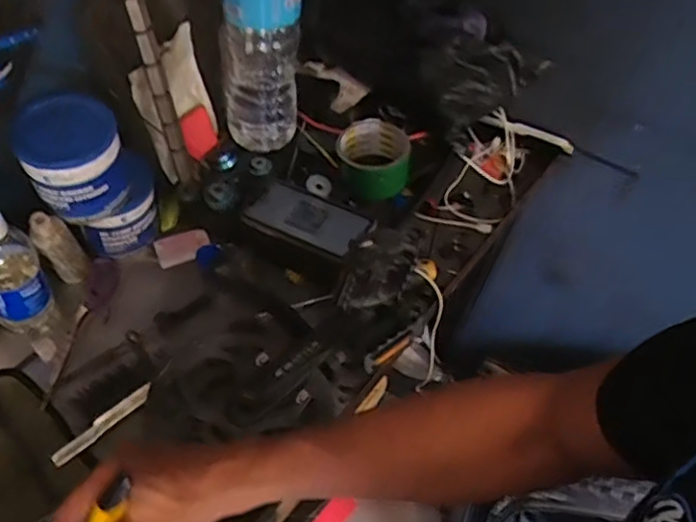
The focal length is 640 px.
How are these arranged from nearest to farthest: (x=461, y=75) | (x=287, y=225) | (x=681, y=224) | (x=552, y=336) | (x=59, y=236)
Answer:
(x=59, y=236), (x=287, y=225), (x=461, y=75), (x=681, y=224), (x=552, y=336)

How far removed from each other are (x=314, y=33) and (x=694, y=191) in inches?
21.19

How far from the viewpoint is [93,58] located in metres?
0.65

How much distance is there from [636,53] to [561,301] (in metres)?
0.44

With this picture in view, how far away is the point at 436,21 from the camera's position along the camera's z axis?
821 millimetres

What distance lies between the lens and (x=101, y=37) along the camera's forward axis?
2.088ft

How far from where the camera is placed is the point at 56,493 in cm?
57.6

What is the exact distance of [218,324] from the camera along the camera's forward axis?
2.398 feet

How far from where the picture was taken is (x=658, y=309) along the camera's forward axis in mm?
1023

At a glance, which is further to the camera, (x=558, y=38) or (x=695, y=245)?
(x=695, y=245)

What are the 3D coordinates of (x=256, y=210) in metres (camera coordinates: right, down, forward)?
(-0.110, -0.060, 0.754)

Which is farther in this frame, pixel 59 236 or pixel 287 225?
pixel 287 225

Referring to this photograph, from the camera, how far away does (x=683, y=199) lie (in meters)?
0.89

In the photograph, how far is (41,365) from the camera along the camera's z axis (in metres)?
0.66

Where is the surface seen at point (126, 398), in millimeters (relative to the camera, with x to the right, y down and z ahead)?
(-229, 142, 635)

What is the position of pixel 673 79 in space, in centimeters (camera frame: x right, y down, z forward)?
(37.3, -20.9, 78.8)

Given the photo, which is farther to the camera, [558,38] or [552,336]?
[552,336]

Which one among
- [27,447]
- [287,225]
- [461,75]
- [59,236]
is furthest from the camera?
[461,75]

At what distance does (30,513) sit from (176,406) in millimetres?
167

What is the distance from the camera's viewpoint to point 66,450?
0.60 m

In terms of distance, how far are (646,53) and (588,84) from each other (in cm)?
8.0

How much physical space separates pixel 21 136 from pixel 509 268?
2.622 ft

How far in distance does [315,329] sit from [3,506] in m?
0.35
